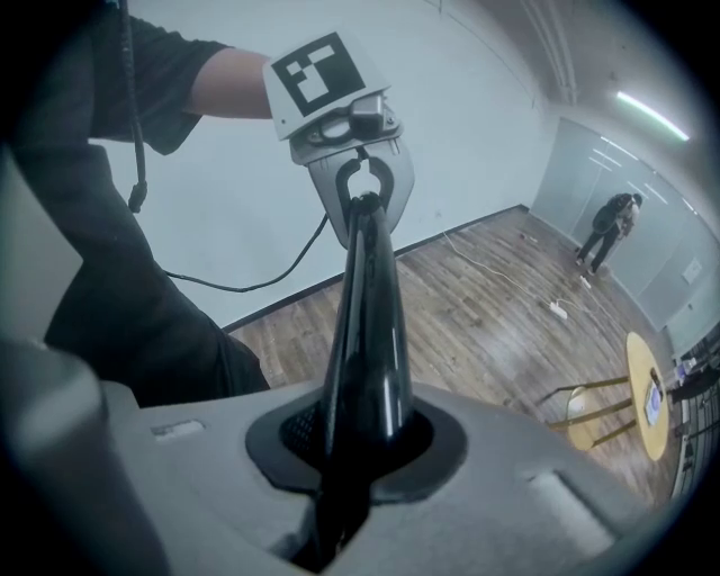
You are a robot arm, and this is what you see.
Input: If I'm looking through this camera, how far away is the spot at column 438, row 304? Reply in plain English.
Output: Looks like 123.1cm.
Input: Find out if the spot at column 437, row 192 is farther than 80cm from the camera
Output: yes
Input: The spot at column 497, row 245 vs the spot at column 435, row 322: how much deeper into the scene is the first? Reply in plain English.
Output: 61.8cm, approximately.
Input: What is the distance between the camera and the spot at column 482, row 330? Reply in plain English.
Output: Its depth is about 106.4cm.
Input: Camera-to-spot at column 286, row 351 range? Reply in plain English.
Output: 102.1cm from the camera.
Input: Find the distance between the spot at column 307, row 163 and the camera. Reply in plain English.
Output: 13.0cm, roughly.
